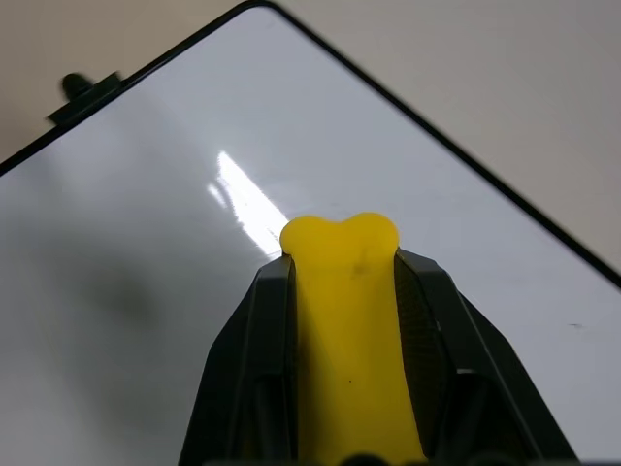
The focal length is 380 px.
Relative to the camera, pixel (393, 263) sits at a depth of 99 mm.
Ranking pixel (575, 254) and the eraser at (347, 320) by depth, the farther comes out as pixel (575, 254).
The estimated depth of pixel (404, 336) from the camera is 88 mm.
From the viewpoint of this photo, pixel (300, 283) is 97 mm away.
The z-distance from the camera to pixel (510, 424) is 57 mm.
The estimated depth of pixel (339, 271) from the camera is 98 mm.
